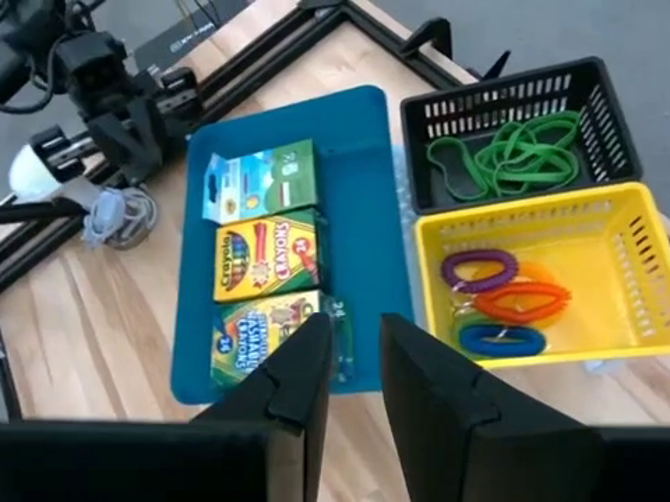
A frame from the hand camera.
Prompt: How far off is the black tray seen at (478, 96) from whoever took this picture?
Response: approximately 15.1 in

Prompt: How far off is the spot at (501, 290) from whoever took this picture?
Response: approximately 13.4 in

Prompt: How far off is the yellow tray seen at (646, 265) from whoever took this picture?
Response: approximately 12.2 in

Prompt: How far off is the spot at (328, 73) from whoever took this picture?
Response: approximately 26.9 in

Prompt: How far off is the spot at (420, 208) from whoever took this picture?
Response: approximately 14.1 in

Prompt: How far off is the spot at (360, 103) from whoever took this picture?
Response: approximately 15.8 in

